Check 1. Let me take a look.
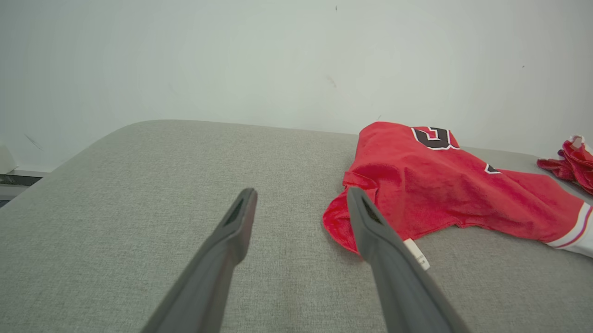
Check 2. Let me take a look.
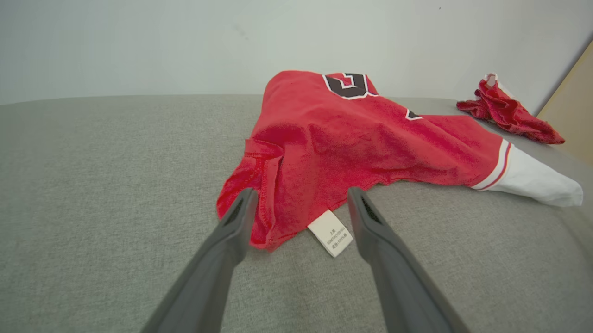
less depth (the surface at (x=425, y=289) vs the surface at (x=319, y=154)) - The surface at (x=425, y=289).
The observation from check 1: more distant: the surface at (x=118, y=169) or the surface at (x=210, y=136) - The surface at (x=210, y=136).
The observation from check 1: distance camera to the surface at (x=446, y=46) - 57.3 centimeters.
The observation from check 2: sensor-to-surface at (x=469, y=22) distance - 67.7 centimeters.
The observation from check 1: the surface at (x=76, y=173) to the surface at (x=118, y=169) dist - 5.2 centimeters.
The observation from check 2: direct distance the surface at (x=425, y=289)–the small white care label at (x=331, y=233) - 12.2 centimeters.
